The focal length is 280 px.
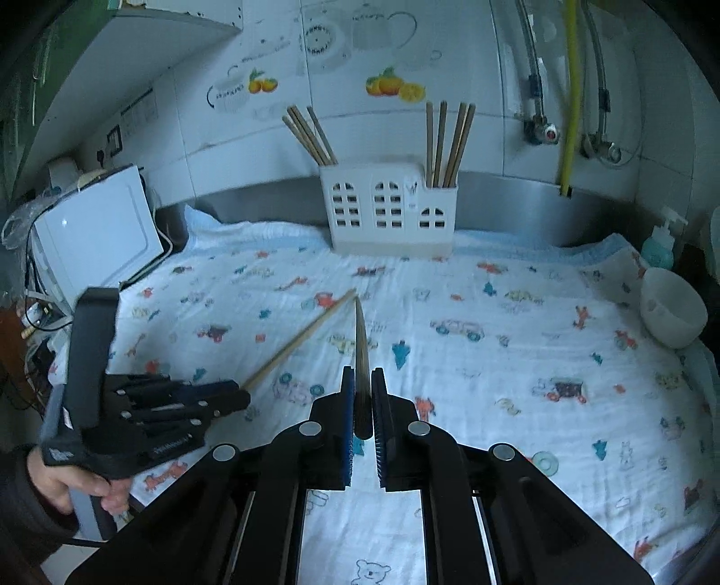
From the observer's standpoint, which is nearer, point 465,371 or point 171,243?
point 465,371

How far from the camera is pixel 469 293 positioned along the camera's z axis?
1.041ft

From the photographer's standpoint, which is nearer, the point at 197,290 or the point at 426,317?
the point at 426,317

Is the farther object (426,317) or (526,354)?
(426,317)

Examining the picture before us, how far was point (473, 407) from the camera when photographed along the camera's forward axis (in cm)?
19.6

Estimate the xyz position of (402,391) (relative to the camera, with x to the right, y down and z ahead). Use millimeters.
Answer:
(36, 70, 218)

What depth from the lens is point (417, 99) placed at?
355 mm

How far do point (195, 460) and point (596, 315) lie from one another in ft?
1.482

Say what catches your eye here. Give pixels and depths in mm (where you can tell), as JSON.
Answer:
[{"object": "white bowl", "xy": [673, 311]}, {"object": "soap bottle", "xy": [659, 245]}, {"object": "yellow hose", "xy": [575, 90]}, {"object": "white house-shaped utensil holder", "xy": [389, 212], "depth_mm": 369}, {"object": "white appliance", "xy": [97, 234]}]

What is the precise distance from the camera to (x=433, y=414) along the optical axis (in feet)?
0.646

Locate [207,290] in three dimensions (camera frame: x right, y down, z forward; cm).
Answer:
(-23.6, -2.4, 38.6)

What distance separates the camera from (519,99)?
0.999 ft

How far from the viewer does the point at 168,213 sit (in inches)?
22.40

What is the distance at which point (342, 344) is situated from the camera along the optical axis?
10.60 inches

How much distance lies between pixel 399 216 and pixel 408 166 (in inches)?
2.94

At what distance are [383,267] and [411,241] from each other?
0.197 feet

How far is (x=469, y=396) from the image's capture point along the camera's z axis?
0.205 meters

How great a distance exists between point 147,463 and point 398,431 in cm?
14.3
